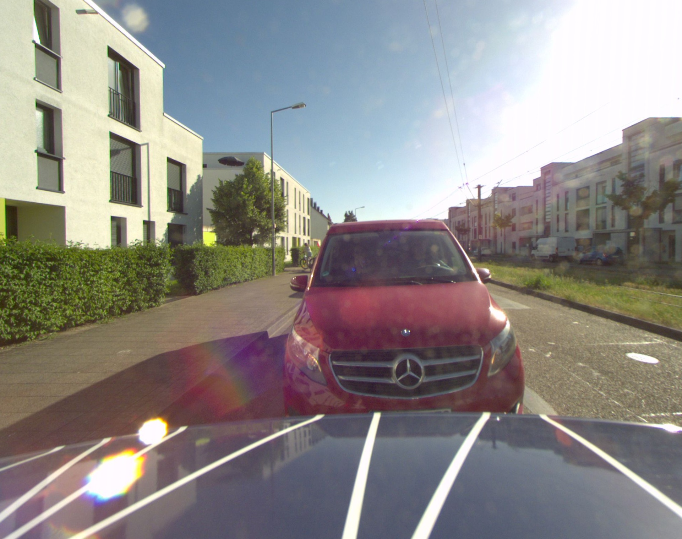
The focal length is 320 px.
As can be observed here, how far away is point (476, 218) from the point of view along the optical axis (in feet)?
237

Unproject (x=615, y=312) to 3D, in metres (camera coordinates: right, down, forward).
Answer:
(5.63, 0.89, 6.01)

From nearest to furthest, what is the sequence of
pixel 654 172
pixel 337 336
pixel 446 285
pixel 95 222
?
1. pixel 337 336
2. pixel 446 285
3. pixel 95 222
4. pixel 654 172

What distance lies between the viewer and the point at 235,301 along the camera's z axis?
387 inches

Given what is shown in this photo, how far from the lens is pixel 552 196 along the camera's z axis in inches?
1629

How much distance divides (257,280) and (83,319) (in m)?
9.15

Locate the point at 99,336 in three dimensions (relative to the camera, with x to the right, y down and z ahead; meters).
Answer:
(-4.24, 1.16, 6.43)

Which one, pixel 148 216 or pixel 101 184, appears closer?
pixel 101 184

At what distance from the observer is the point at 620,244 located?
1169 inches

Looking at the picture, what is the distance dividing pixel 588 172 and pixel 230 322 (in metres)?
47.5

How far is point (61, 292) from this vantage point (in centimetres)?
596

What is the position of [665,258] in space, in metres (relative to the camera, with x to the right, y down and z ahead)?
(29.75, -0.96, 26.12)

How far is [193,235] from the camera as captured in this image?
54.8 ft

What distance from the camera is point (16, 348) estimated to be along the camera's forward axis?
5.51 m

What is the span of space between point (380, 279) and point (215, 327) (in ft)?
11.6

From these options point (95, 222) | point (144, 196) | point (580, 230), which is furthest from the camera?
point (580, 230)

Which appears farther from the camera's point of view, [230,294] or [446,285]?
[230,294]

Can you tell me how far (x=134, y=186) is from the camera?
13.0 meters

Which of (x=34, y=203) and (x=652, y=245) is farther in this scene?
(x=652, y=245)

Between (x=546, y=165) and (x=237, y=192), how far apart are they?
145 feet

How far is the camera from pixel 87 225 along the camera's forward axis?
10.9m

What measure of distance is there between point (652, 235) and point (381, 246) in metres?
32.1

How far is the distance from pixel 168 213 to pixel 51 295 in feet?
32.6
